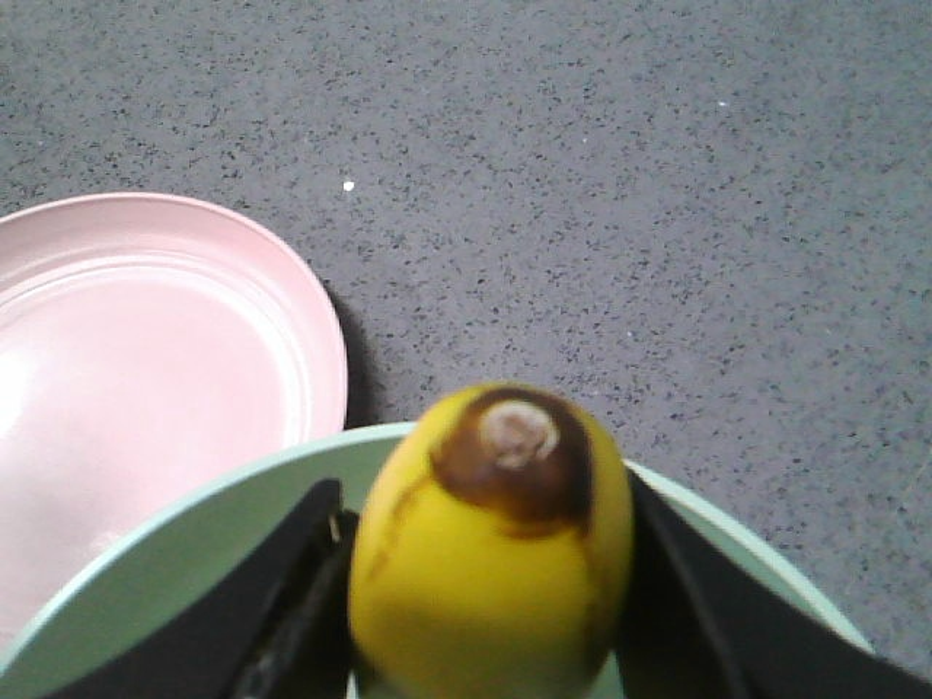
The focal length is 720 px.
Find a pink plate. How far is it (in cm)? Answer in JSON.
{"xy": [172, 350], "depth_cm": 28.9}
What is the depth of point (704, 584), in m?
0.077
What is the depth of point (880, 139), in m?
0.353
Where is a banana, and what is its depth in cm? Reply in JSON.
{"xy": [490, 574], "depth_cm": 7.6}
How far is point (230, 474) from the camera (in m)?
0.163
